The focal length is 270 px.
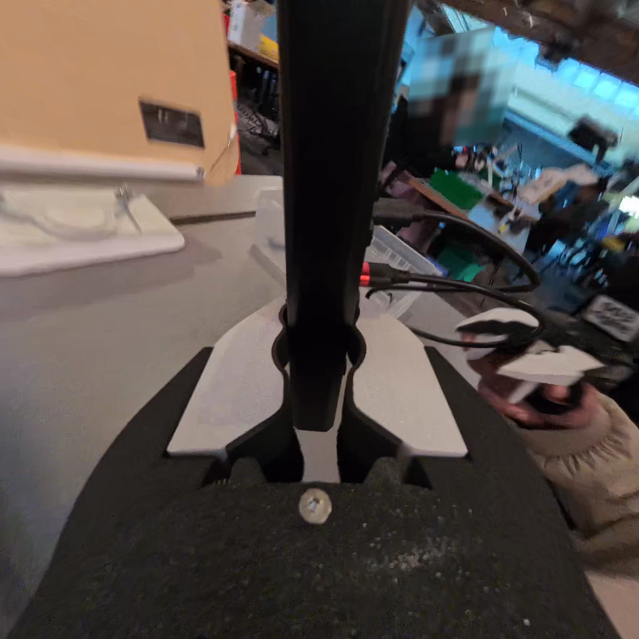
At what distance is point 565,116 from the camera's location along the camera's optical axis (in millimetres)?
4631

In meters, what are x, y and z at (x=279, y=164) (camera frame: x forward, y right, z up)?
(2.881, -0.435, 1.665)

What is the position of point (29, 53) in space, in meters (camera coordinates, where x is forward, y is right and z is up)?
(0.218, -0.235, 0.216)

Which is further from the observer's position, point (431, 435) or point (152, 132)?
point (152, 132)

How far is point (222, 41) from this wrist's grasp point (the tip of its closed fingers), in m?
0.397

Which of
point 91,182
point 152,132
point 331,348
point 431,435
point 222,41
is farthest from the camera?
point 222,41

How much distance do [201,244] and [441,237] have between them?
5.529 feet

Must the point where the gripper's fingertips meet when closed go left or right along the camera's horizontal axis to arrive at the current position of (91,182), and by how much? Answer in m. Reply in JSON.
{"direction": "left", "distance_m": 0.224}

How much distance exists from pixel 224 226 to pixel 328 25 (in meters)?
0.506

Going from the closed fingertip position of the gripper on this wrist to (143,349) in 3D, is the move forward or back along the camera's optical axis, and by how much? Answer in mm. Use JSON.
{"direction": "forward", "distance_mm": 141}

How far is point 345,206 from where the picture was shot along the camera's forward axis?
0.223 feet

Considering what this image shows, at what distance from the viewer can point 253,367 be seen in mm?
84

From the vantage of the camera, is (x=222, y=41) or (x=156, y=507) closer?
(x=156, y=507)

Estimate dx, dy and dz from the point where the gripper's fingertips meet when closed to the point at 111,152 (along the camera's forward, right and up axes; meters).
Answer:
(0.128, -0.209, 0.159)

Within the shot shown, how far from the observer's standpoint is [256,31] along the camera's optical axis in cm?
204.8

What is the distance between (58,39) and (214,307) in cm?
27.1

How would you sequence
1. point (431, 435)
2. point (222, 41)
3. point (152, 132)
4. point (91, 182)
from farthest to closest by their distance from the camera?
point (222, 41)
point (152, 132)
point (91, 182)
point (431, 435)

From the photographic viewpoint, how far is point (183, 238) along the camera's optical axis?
1.400 ft

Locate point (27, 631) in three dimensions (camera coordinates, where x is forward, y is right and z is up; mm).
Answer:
(39, -42, -45)

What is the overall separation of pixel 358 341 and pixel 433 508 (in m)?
0.055

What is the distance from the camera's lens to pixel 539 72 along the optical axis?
4677 mm

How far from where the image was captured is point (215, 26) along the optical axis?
319 millimetres

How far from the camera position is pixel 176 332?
1.030 feet

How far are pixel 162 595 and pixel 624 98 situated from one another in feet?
23.944

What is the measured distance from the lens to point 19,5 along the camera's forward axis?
0.208 meters

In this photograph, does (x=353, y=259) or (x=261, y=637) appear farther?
(x=353, y=259)

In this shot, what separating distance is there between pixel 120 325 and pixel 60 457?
134 mm
